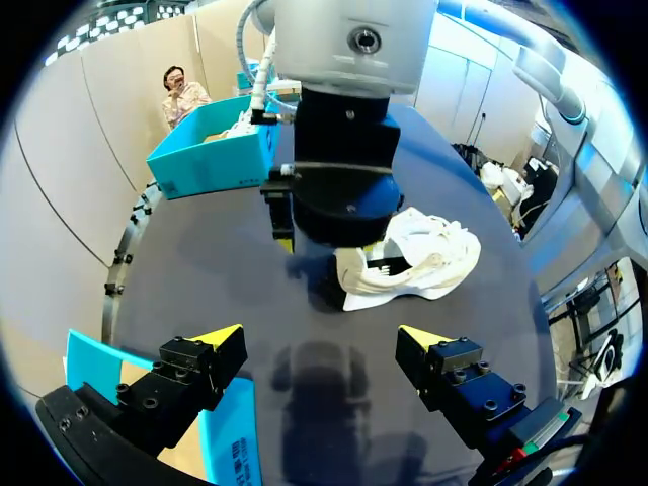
Input: what is the distance from camera to the spot at pixel (499, 224) minus the distance to the spot at pixel (309, 272)
(in inches) Digits only.
Output: 2.9
Input: Where along the depth axis is the spot at pixel (227, 191), counting from the camera? (in inches) Digits only.
Output: 18.7
Input: Hey, which is nearer the camera, the spot at pixel (287, 284) or the spot at pixel (311, 421)?
Output: spot at pixel (311, 421)
Input: What's the distance to the spot at pixel (301, 347) from the camera position? (in inches) Digits only.
Output: 11.2
Input: What distance separates the spot at pixel (492, 313) from the camera? (in inches) Digits only.
Output: 11.8
Input: I'd like to know the distance between the spot at pixel (492, 313) and the spot at pixel (287, 284). (in inches) Digits only.
Output: 15.4
